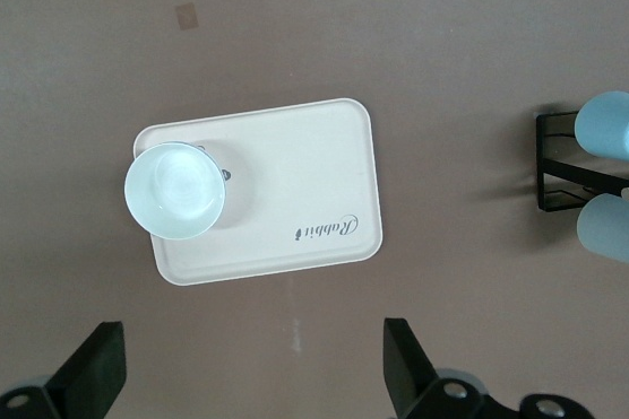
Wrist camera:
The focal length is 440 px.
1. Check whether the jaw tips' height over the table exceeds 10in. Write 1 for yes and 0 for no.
1
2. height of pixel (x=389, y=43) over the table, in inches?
0.0in
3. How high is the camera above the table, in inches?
22.5in
